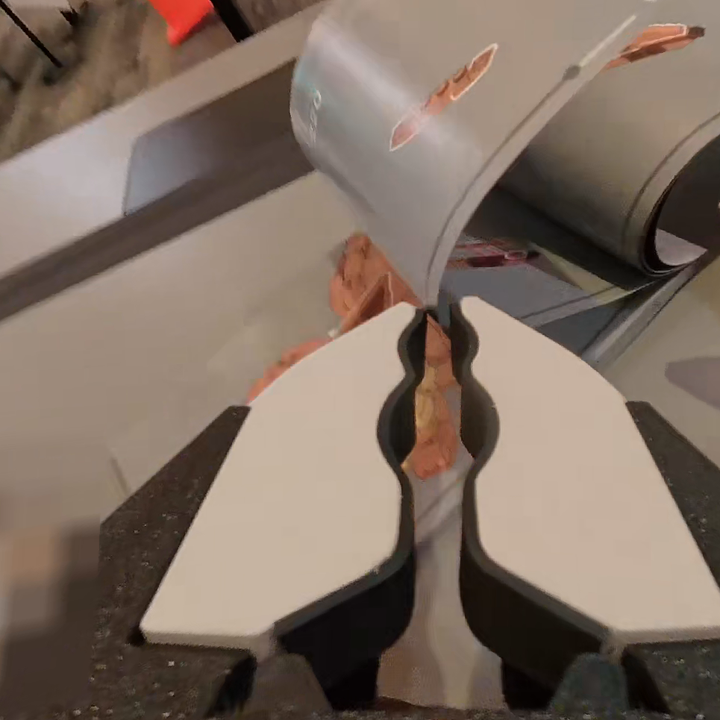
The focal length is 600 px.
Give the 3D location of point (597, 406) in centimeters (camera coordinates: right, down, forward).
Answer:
(3.8, 0.7, 9.0)

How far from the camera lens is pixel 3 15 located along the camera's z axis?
481.5 centimetres

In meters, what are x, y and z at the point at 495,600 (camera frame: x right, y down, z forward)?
(0.017, 0.028, 0.069)

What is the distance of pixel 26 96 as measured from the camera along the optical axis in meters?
3.471

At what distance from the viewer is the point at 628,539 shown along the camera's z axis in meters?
0.069

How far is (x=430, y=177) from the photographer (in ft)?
0.406

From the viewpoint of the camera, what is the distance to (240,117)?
381mm

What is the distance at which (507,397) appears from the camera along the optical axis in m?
0.094

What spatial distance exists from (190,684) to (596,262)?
17.7 centimetres

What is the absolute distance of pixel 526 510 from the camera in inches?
2.96

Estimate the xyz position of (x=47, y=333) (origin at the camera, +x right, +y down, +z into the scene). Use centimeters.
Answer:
(-15.4, -1.4, 33.5)

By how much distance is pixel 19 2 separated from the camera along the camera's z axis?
11.398 feet

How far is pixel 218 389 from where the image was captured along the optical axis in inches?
9.90
